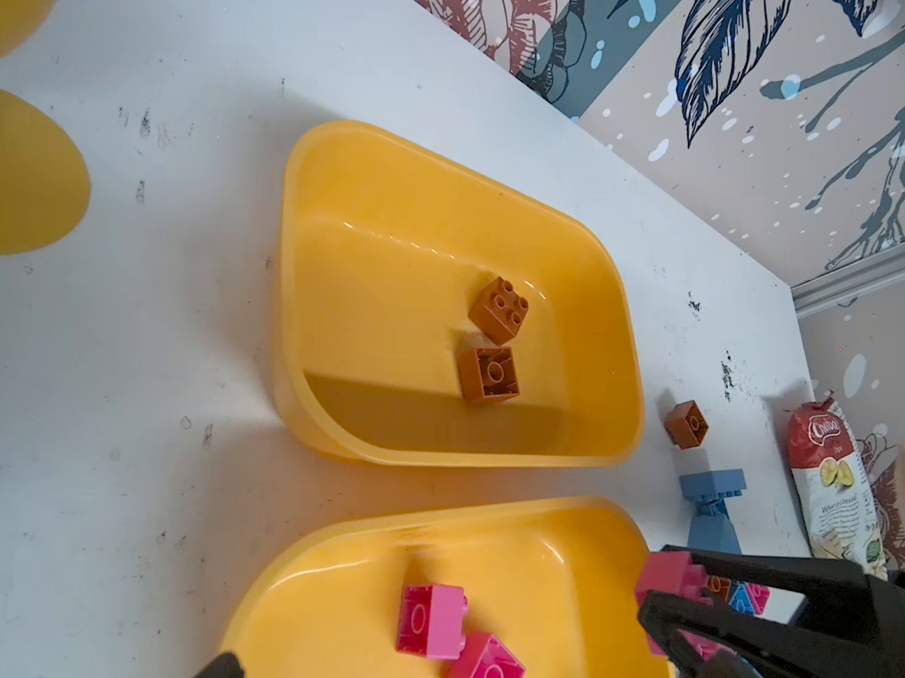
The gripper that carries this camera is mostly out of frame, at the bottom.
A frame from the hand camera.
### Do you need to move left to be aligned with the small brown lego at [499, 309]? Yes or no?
no

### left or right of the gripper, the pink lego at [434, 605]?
Hmm, left.

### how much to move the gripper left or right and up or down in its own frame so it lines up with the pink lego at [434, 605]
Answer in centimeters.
Go 2cm left and 10cm down.

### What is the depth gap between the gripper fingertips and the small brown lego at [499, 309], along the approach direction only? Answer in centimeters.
About 25cm along the axis.

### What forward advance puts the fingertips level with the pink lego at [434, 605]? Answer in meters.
The pink lego at [434, 605] is 0.10m ahead.

